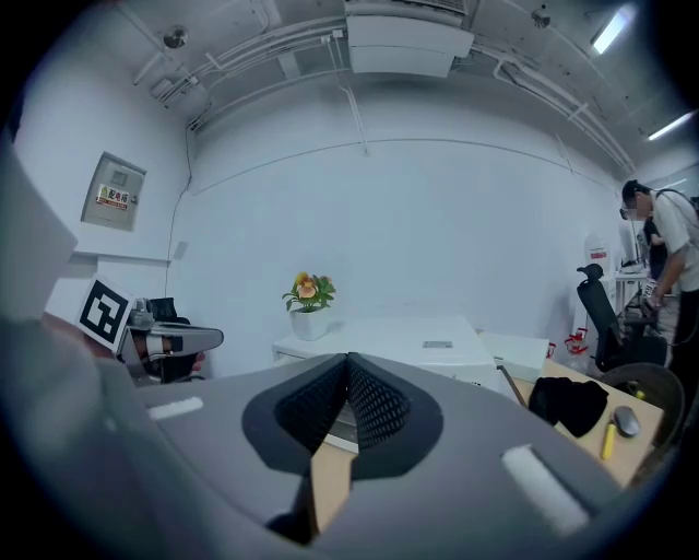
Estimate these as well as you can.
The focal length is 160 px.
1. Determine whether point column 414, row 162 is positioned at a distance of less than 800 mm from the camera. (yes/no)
no
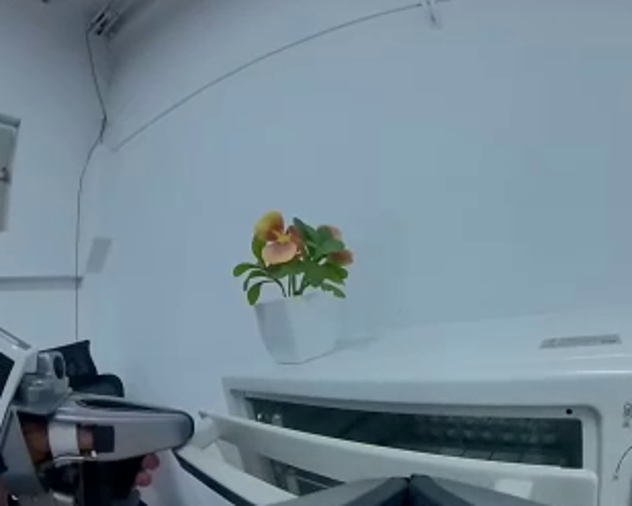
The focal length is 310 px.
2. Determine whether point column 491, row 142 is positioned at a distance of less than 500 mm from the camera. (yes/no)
no
